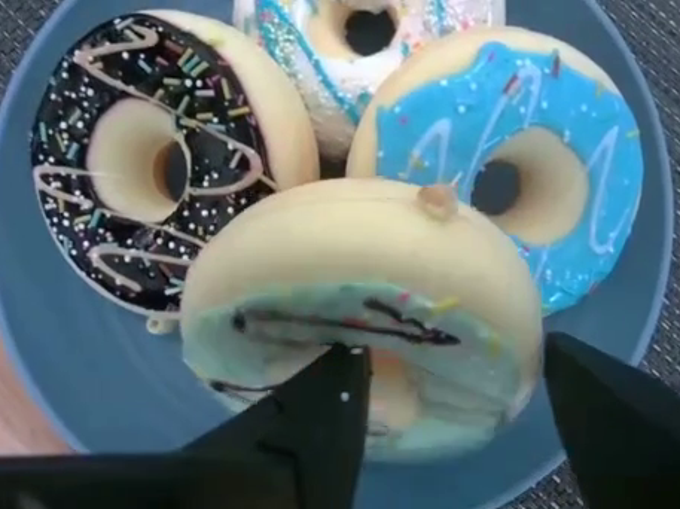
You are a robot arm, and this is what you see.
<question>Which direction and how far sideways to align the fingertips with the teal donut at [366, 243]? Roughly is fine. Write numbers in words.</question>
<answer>left by two centimetres</answer>
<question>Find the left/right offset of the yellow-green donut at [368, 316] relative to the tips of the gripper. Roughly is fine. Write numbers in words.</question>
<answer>left by two centimetres</answer>
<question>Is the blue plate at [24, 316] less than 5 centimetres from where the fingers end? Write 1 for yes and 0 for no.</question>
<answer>0</answer>
